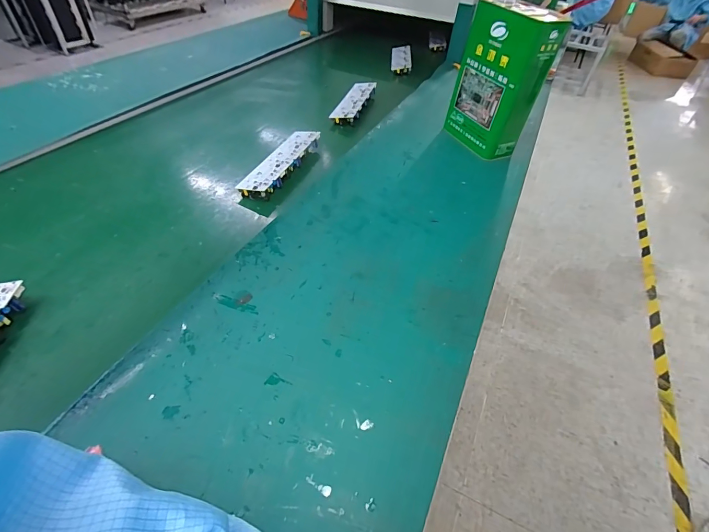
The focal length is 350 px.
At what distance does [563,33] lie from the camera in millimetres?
627

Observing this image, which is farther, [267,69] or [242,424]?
[267,69]

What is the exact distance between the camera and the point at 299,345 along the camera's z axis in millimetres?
429

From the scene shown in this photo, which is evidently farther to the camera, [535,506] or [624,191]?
[624,191]

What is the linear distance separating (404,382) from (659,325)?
1618 millimetres

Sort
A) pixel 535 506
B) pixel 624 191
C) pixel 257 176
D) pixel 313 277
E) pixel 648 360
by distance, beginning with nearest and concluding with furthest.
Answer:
1. pixel 313 277
2. pixel 257 176
3. pixel 535 506
4. pixel 648 360
5. pixel 624 191

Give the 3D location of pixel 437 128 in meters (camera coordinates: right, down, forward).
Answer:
(0.198, -0.329, 0.851)

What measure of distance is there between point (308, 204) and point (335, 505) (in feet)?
1.442

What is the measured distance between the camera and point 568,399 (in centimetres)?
119.9

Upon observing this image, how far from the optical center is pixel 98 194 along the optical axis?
2.030ft

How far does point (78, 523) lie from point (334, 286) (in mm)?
351

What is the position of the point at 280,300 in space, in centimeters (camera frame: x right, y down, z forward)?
(-9.9, 4.6, 47.3)

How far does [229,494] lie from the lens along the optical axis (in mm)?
324

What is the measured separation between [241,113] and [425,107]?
473 millimetres

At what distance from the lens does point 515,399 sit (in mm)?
1190

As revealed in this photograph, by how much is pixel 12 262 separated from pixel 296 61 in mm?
1046

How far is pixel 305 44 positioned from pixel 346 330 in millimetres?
1310

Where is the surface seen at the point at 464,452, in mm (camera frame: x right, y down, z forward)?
(332, 562, 1070)

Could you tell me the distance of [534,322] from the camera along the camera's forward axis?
1.427 m

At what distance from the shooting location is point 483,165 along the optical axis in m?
0.766

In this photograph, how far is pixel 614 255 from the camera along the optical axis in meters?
1.795

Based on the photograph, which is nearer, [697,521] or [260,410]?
[260,410]

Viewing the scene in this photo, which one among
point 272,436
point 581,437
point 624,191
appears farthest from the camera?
point 624,191
